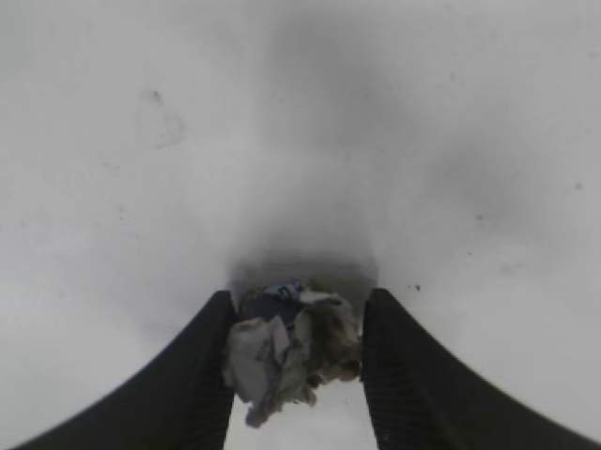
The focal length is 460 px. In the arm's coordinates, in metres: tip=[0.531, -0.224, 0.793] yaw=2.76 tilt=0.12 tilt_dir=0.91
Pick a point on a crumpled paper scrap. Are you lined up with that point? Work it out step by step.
Crumpled paper scrap: pixel (286, 352)
Where the gripper would land: (297, 303)
Gap right in the picture ≈ -0.002 m
Gap up in the picture ≈ 0.002 m
Picture right, in the arm's axes = (cos(yaw), sin(yaw)) = (cos(2.76), sin(2.76)) = (-0.928, 0.372)
Picture up, in the arm's axes = (-sin(yaw), cos(yaw)) = (-0.372, -0.928)
Move = gap right · picture right + gap up · picture up = -0.002 · (-0.928, 0.372) + 0.002 · (-0.372, -0.928) = (0.001, -0.003) m
New position = tip + move = (0.531, -0.224) + (0.001, -0.003) = (0.532, -0.227) m
Length of the move = √(0.001² + (-0.003)²) = 0.003 m
Lined up (within 0.02 m)? 0.003 < 0.02, so yes
